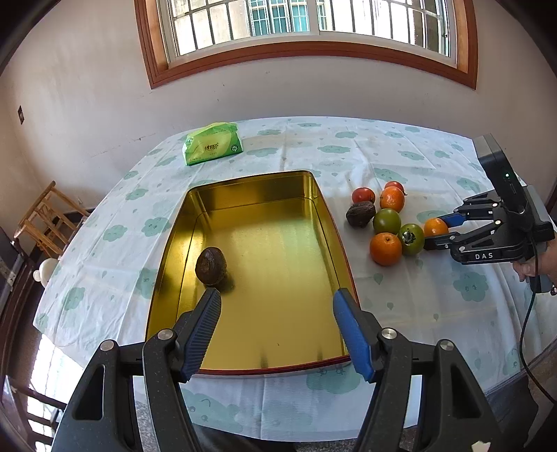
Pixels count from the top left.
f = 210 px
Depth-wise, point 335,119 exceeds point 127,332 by 39 centimetres.
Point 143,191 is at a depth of 41 centimetres.
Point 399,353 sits 6 centimetres from the camera.
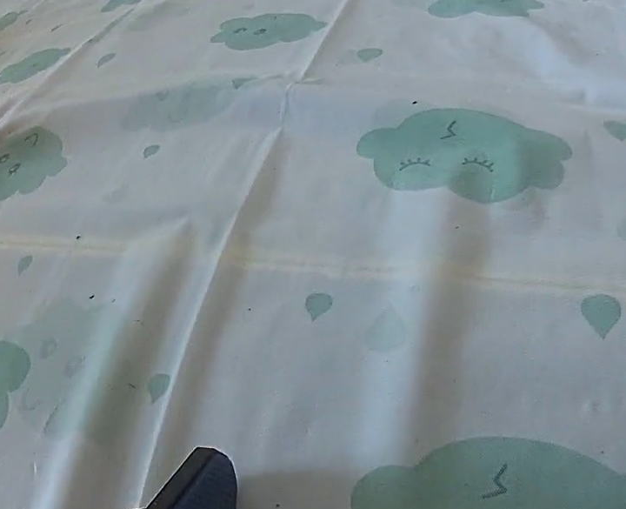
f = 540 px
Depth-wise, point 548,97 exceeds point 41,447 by 6 centimetres.
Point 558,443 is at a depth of 11 centimetres.
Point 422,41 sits 24 centimetres from the camera.
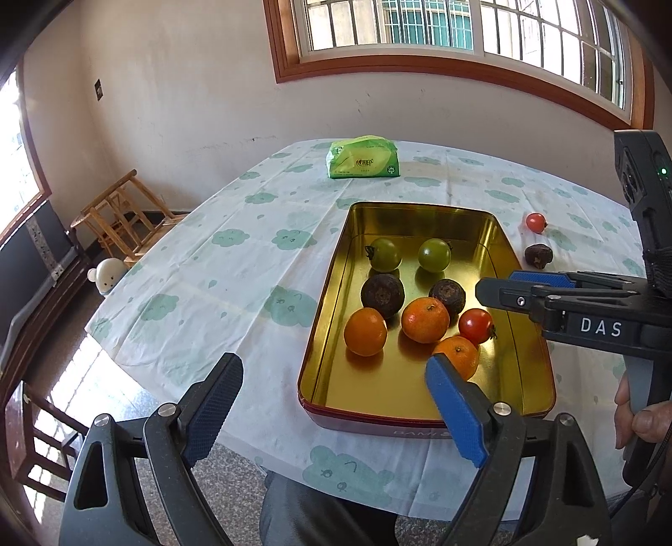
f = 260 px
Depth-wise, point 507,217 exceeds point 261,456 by 18 centimetres.
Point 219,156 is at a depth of 116 centimetres.
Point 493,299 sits 14 centimetres from the camera.
